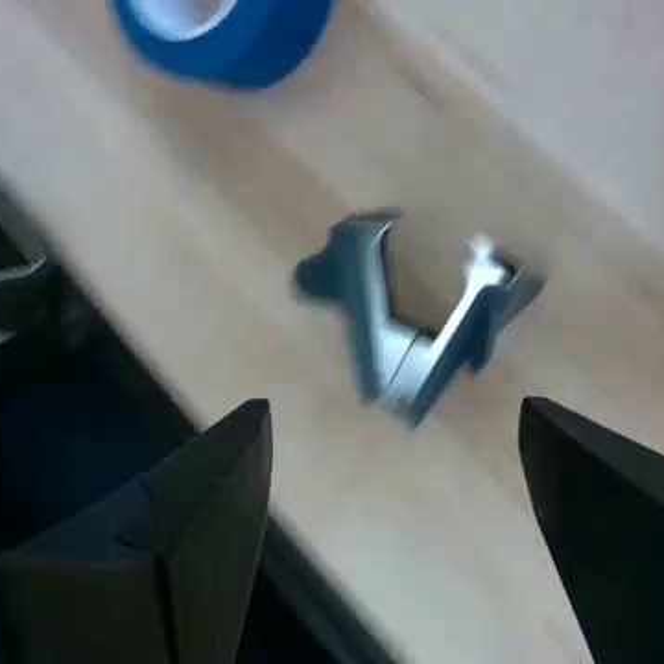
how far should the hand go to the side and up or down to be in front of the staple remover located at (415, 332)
right 0.004 meters, then up 0.003 meters

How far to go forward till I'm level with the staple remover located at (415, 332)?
approximately 0.041 meters

